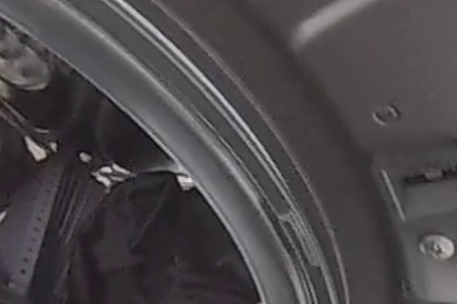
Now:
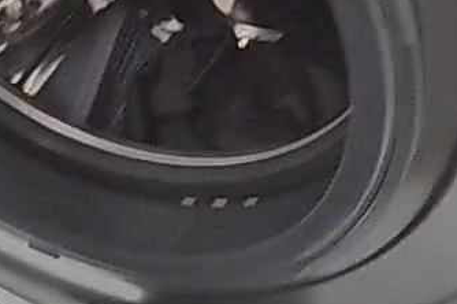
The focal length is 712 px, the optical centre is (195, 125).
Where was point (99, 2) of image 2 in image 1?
[38, 152]
